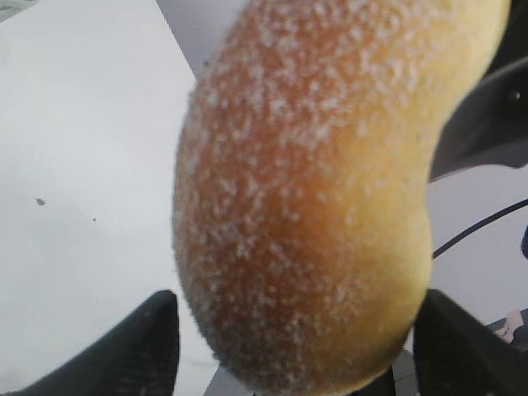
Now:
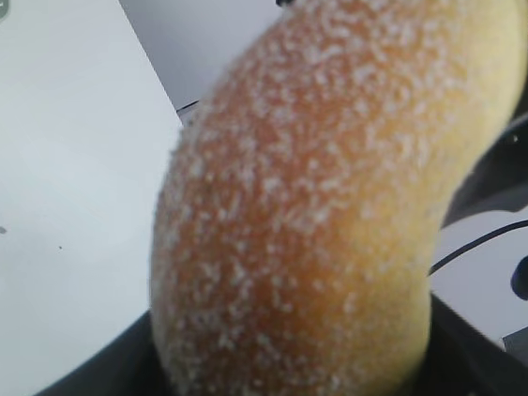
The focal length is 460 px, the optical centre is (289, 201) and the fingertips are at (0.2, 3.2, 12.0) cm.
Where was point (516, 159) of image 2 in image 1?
[517, 115]
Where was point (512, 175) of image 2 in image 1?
[512, 130]
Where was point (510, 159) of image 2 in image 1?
[511, 116]
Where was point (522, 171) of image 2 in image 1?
[523, 127]
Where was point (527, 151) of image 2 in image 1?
out of view
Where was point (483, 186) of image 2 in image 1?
[482, 140]
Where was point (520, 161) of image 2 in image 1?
[520, 118]
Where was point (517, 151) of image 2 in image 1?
[518, 107]
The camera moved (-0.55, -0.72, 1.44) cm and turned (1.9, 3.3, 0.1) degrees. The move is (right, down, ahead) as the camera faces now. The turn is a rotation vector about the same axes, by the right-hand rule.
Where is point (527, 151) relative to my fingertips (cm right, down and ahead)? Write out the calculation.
Same point in image 1: out of view, so can't triangulate
Depth by eye ≈ 14.3 cm
Right of the camera = (x - centre x) * depth / focal length = (527 - 289) * 14.3 / 460 = 7.4 cm
Down from the camera = (y - centre y) * depth / focal length = (151 - 201) * 14.3 / 460 = -1.6 cm
From the fingertips = (right, down, depth) - fingertips = (7.4, -1.6, 14.3) - (0.2, 3.2, 12.0) = (7.2, -4.8, 2.3) cm
Would the fingertips close on that exact spot? no
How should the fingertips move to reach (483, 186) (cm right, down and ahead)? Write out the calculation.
Same point in image 1: (482, 140)
Lens distortion: small
Without the rotation = (482, 140) rotated by (-1.9, -3.3, -0.1) degrees = (451, 156)
Parallax in x = 451 - 483 = -32 px
Pixels from centre = 451 - 289 = 162 px
Depth = (focal length * move right - pixels from centre * move ahead) / parallax = (460 * (-0.55) - 162 * 1.44) / (-32) = (-253 - 233.28) / (-32) = -486.28 / (-32) = 15.2 cm
Right of the camera = (x - centre x) * depth / focal length = (483 - 289) * 15.2 / 460 = 6.4 cm
Down from the camera = (y - centre y) * depth / focal length = (186 - 201) * 15.2 / 460 = -0.5 cm
From the fingertips = (right, down, depth) - fingertips = (6.4, -0.5, 15.2) - (0.2, 3.2, 12.0) = (6.2, -3.7, 3.2) cm
Would the fingertips close on that exact spot? no
